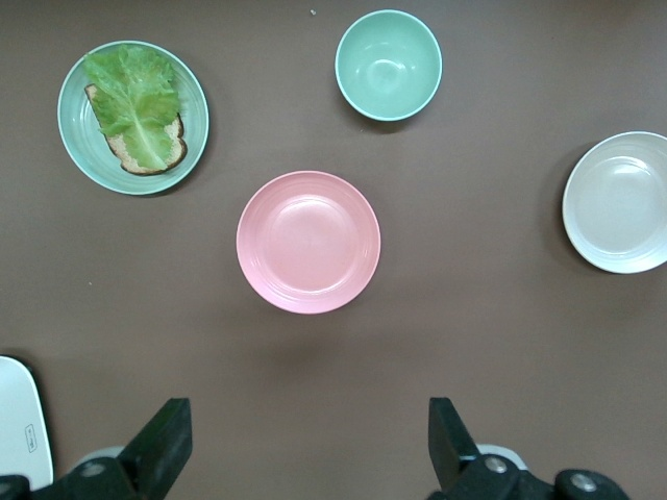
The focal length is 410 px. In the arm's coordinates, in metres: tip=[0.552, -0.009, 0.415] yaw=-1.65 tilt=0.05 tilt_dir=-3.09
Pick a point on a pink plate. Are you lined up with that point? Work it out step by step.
Pink plate: at (309, 229)
Going straight down, the gripper lands at: (327, 257)
Error right in the picture ≈ -0.026 m
Error up in the picture ≈ 0.040 m
Picture right, in the arm's axes = (cos(yaw), sin(yaw)) = (cos(-1.65), sin(-1.65)) = (-0.079, -0.997)
Picture up, in the arm's axes = (-sin(yaw), cos(yaw)) = (0.997, -0.079)
Move = error right · picture right + error up · picture up = -0.026 · (-0.079, -0.997) + 0.040 · (0.997, -0.079) = (0.042, 0.023) m
Target = tip + move = (0.552, -0.009) + (0.042, 0.023) = (0.594, 0.014) m
Length of the move = √(0.042² + 0.023²) = 0.048 m
Lined up (within 0.02 m)? 0.048 ≥ 0.02, so no
